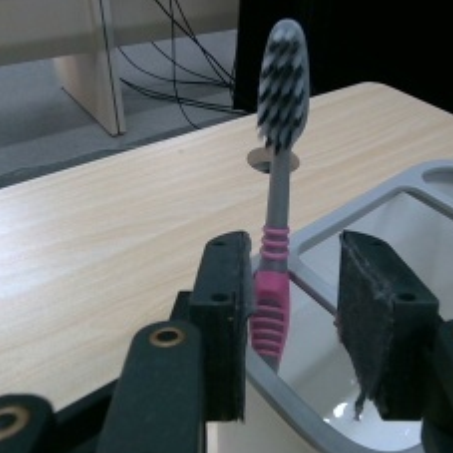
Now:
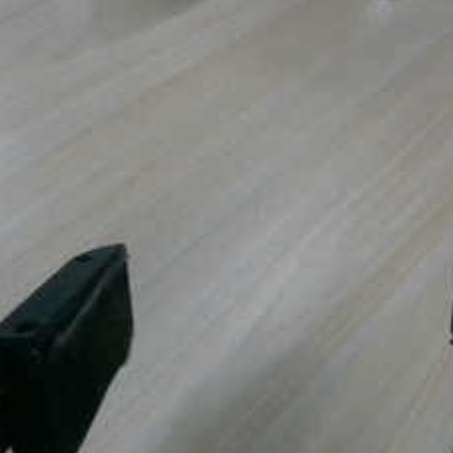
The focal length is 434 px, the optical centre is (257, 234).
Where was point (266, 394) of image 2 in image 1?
out of view
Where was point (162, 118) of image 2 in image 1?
out of view
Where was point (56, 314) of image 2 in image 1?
on the gripper
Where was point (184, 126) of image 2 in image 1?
out of view
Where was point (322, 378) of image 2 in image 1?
out of view
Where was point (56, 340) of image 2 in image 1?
on the gripper
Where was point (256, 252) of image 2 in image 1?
out of view
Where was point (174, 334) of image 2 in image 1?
out of view
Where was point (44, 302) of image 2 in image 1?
on the gripper
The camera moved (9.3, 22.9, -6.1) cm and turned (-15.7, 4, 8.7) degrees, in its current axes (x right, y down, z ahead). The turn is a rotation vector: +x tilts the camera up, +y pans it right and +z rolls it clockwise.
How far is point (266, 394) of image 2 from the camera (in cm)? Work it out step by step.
In image 1: out of view, so can't triangulate
Estimated depth ≈ 13.6 cm
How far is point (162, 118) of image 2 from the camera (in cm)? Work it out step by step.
In image 1: out of view, so can't triangulate
Estimated depth ≈ 20.4 cm
